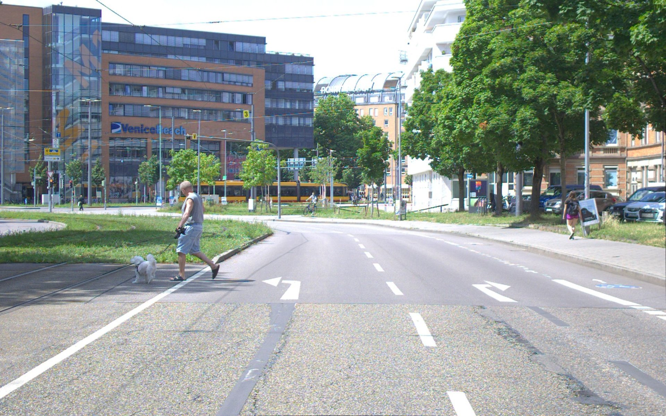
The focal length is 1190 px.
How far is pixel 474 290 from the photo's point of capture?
19.2 metres

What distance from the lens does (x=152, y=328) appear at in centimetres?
1325

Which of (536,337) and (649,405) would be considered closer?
(649,405)

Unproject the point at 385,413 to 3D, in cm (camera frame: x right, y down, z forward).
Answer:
(38, 148, 843)

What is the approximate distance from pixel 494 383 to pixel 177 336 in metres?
3.99

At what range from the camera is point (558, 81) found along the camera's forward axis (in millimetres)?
49864

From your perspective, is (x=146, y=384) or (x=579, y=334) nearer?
(x=146, y=384)

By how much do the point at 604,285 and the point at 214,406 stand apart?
14.1 metres

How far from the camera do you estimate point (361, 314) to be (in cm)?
1484

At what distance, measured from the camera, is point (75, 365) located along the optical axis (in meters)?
10.6

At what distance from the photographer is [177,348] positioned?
37.9 ft

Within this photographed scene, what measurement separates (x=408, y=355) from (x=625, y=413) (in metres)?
3.12

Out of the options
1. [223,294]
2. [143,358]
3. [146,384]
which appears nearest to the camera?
[146,384]

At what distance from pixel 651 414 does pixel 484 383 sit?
1.55 m

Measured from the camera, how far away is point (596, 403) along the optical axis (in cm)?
902

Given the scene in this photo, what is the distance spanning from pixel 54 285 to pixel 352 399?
35.9 feet

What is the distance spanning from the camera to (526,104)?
49.3 meters

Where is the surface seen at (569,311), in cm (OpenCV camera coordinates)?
(316, 142, 1573)

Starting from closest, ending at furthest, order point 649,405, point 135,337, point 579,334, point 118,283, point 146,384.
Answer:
point 649,405, point 146,384, point 135,337, point 579,334, point 118,283

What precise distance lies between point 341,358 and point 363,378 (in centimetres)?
117

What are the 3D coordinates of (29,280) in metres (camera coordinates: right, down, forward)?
(-4.99, 1.27, 19.67)

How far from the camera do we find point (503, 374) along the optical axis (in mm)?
10364

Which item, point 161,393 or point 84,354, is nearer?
point 161,393
